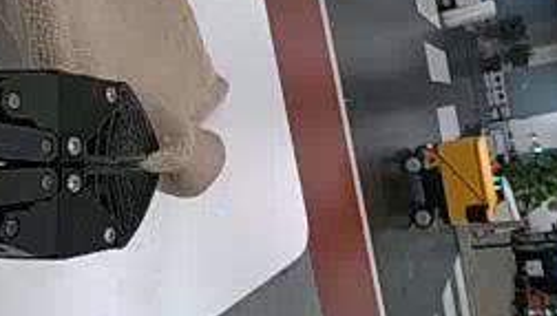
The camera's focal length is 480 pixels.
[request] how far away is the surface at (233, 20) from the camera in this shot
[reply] Roughly 513 millimeters from the viewpoint.
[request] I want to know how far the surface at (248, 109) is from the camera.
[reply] I'd estimate 512 millimeters.
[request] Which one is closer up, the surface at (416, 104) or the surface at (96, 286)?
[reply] The surface at (96, 286), I think.
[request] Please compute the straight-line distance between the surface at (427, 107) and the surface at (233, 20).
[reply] It's about 5761 millimeters.
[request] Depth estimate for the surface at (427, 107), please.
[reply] Looks like 5919 millimeters.
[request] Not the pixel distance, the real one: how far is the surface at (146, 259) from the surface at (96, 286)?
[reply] It comes to 47 millimeters.
